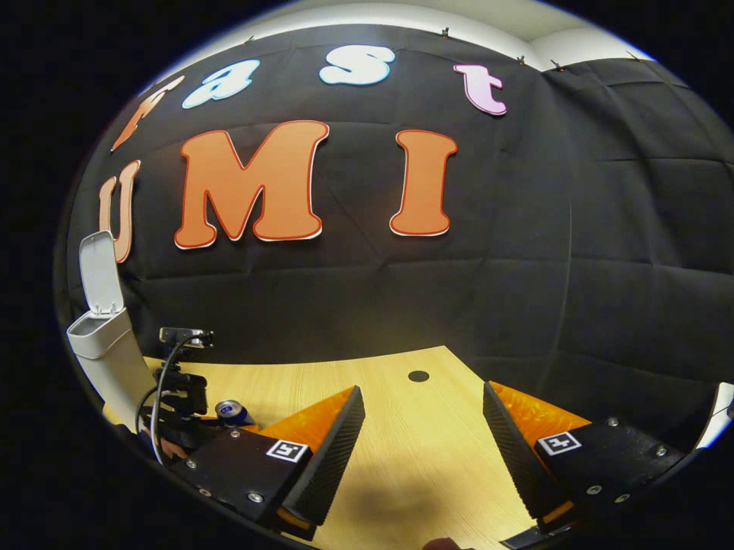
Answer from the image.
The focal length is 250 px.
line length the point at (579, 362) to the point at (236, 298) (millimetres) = 1106
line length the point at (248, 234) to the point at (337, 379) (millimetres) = 460
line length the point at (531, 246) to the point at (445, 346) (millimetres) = 500
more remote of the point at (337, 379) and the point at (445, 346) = point at (445, 346)
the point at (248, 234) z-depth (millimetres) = 524
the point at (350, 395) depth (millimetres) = 139
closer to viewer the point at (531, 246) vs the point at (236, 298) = point at (236, 298)
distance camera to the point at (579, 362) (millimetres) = 566
